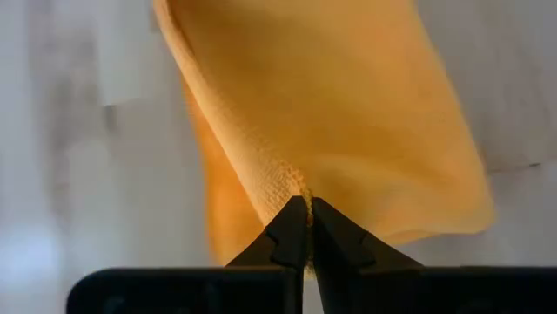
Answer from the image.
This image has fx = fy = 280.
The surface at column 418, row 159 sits 5.9 inches from the camera.
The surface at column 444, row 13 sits 6.5 inches from the camera.
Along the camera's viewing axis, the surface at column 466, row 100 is 6.2 inches out.
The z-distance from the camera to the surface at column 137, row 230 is 7.1 inches.
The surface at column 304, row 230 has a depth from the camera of 3.0 inches.
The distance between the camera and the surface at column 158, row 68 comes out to 7.5 inches.
